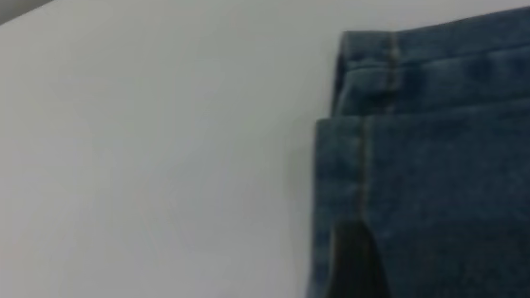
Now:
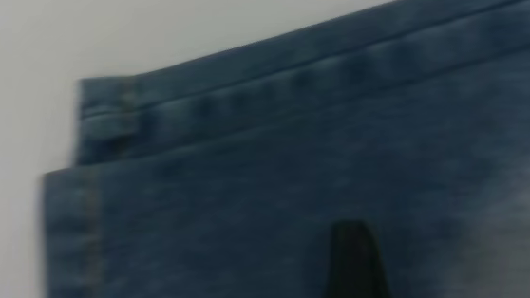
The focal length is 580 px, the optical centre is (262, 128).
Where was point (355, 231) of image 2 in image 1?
on the gripper
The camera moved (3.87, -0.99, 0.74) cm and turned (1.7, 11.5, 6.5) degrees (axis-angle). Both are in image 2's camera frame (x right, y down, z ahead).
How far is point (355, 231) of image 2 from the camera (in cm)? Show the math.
Match in image 1: it moves with the camera, so can't triangulate
Depth by eye: about 12.1 cm
